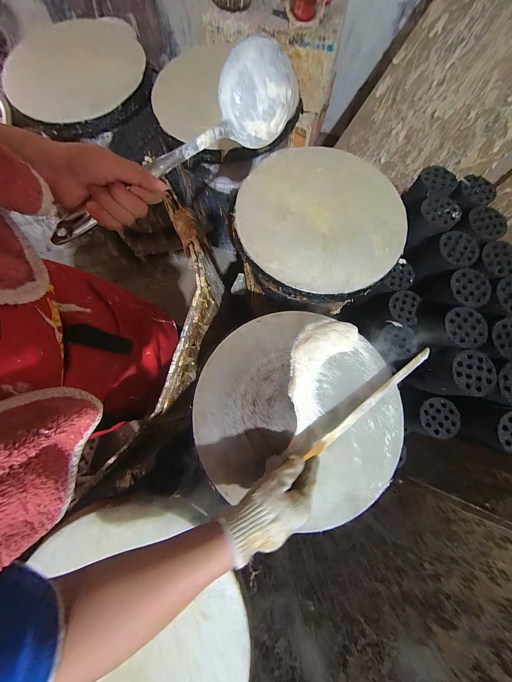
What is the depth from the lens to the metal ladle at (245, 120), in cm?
27.3
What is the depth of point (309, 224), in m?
0.486
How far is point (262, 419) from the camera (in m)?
0.389
